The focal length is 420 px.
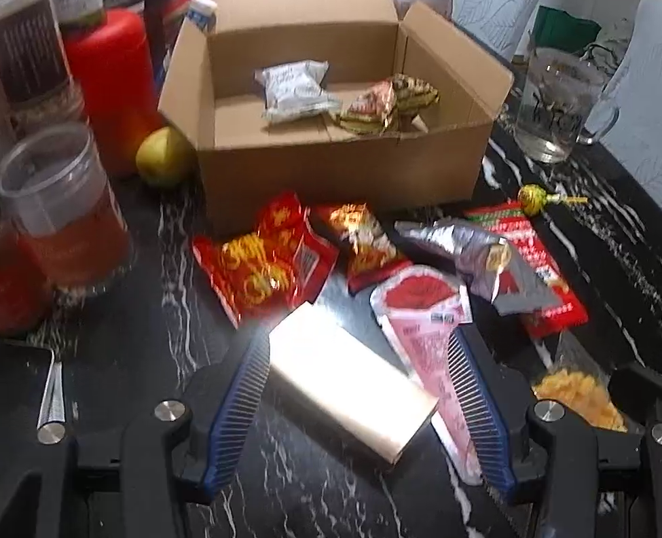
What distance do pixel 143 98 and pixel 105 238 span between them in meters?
0.151

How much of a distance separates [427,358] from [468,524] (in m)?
0.111

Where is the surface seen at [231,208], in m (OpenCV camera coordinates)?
(-0.076, -0.045, 0.310)

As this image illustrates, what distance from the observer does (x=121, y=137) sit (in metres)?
0.339

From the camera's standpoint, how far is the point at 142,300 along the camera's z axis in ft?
0.959

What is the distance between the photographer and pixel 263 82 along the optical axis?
17.74 inches

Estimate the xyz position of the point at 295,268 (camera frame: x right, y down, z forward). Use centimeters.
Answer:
(-2.4, 0.0, 27.6)

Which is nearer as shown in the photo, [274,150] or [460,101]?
[274,150]

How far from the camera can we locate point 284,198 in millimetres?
297

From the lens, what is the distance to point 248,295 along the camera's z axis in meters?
0.268

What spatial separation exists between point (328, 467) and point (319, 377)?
0.192 feet

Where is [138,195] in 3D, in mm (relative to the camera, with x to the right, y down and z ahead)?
(-183, -65, 362)

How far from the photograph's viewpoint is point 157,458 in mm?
66

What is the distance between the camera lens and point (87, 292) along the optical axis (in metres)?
0.286

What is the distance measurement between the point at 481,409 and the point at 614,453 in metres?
0.033

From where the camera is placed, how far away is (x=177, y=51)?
12.20 inches

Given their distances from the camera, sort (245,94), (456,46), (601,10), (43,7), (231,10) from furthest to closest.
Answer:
(601,10) → (245,94) → (231,10) → (456,46) → (43,7)

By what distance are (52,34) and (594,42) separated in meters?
2.317

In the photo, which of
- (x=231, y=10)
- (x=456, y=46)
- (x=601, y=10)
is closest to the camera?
(x=456, y=46)

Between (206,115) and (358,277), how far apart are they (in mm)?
203

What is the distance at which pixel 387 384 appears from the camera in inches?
8.54

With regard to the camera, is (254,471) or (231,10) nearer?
(254,471)

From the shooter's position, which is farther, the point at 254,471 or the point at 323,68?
the point at 323,68
